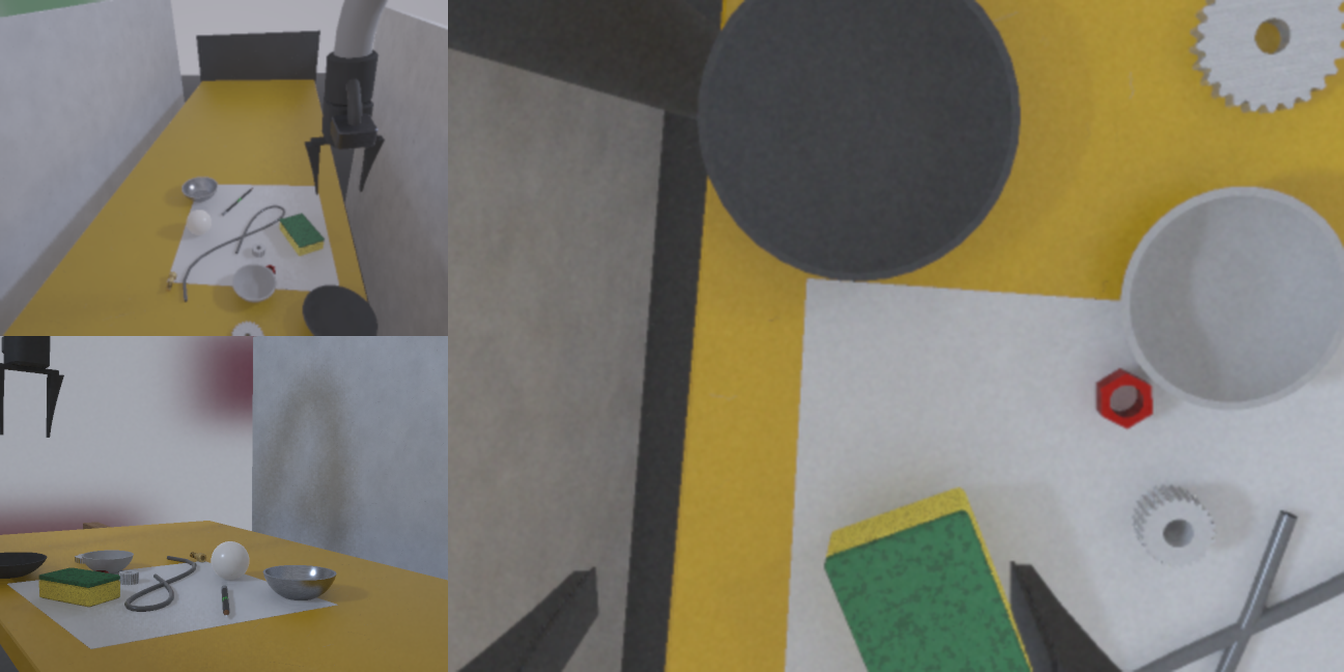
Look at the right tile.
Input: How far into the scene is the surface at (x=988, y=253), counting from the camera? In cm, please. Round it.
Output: 33 cm
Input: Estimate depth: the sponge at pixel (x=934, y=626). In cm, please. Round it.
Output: 32 cm
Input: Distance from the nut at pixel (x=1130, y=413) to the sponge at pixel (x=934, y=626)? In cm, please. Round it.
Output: 11 cm
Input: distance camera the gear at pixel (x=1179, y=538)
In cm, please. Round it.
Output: 34 cm
